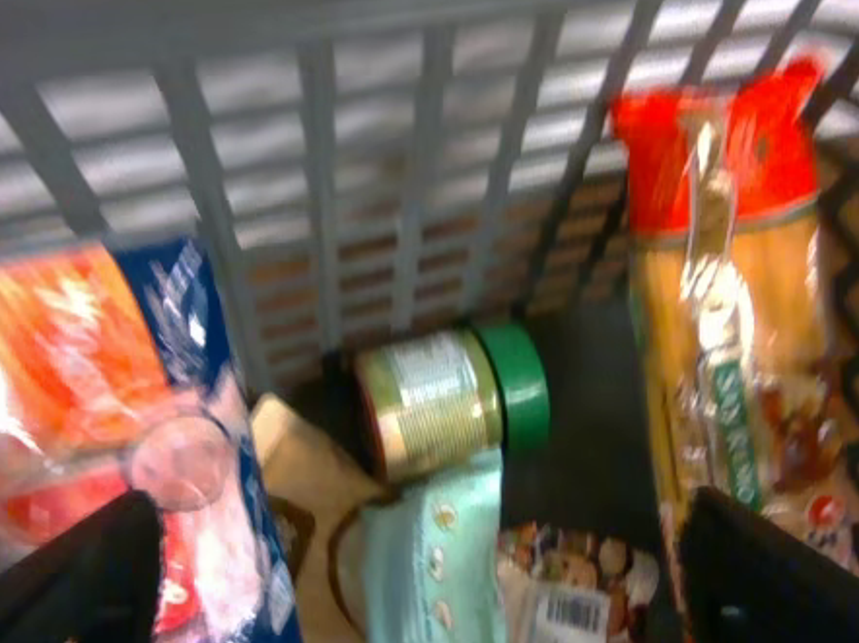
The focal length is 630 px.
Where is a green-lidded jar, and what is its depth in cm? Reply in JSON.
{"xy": [446, 379], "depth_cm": 28.9}
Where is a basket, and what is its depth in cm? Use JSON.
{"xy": [337, 103], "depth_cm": 18.4}
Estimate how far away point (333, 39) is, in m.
0.164
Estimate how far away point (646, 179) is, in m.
0.244
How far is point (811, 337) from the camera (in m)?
0.260
